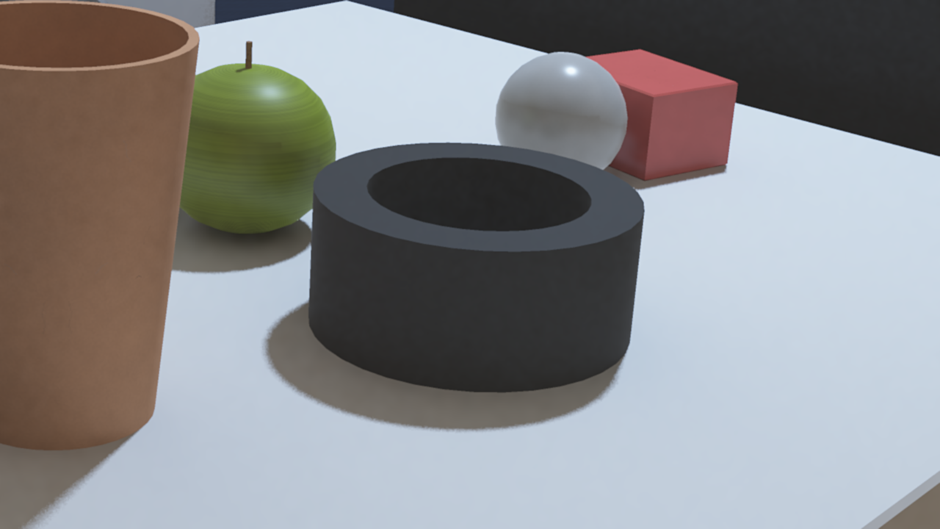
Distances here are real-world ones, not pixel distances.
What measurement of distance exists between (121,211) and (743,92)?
555 millimetres

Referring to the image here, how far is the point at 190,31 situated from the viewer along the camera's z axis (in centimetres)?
49.4

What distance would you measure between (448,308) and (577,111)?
0.200 m

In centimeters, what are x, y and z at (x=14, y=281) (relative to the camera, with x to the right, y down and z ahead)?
(-12.4, 0.5, 47.3)

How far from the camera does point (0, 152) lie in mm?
456

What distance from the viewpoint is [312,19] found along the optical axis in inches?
39.70

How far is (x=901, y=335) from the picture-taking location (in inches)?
24.48

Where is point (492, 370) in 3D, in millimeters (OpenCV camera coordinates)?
(7, 34, 551)

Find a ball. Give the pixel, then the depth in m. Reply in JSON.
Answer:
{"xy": [562, 109], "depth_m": 0.720}

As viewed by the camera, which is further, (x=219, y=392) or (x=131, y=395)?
(x=219, y=392)

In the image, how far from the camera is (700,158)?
30.91 inches

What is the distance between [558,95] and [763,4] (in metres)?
0.263

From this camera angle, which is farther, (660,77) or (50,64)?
(660,77)

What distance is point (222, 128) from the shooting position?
63.5 cm

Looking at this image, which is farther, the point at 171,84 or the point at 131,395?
the point at 131,395

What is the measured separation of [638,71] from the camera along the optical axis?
789mm

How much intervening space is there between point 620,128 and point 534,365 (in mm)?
207

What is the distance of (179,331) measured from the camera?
0.581 m
